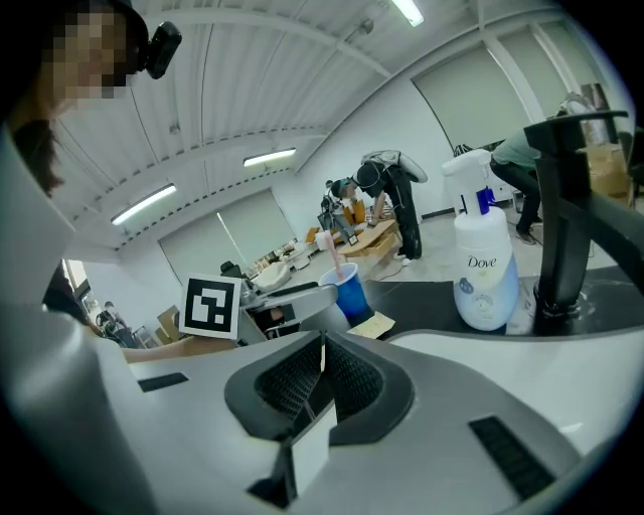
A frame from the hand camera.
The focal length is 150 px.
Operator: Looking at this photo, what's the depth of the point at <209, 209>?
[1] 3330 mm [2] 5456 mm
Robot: 1
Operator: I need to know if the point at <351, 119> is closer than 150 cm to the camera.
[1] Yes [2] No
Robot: 2
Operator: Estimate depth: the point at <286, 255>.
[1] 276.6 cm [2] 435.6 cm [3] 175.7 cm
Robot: 2
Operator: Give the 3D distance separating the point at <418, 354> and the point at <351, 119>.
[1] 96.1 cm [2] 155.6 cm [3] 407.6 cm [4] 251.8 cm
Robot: 3
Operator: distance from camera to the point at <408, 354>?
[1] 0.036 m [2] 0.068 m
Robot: 2
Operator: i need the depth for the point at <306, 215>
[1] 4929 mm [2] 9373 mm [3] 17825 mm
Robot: 1
